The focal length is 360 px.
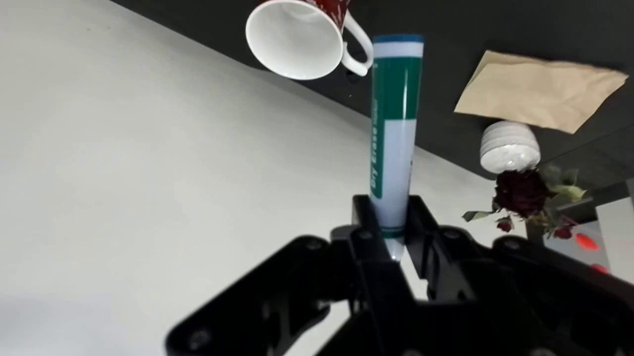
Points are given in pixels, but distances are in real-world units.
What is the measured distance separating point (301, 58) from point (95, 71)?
0.336 meters

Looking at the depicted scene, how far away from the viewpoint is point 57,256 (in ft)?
1.494

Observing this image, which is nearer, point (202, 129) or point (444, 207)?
point (202, 129)

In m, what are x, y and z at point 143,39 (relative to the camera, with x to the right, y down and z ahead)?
(-0.269, -0.213, 0.553)

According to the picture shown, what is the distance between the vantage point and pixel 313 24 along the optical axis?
0.360 m

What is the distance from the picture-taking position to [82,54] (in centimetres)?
51.4

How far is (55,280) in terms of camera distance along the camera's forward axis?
44.9 centimetres

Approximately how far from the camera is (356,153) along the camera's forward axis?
0.673m

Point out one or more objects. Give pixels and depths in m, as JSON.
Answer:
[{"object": "marker", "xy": [397, 89], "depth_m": 0.132}]

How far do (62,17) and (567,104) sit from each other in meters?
0.698

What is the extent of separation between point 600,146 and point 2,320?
0.818 metres

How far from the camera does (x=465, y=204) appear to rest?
736mm

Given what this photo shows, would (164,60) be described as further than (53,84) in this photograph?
Yes

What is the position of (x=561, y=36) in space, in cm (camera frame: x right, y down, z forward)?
(26.1, -15.5, 39.3)

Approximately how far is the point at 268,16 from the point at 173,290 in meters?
0.381

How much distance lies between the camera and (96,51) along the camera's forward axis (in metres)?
0.523

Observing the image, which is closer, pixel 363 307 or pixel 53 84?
pixel 363 307

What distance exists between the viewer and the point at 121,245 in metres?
0.487
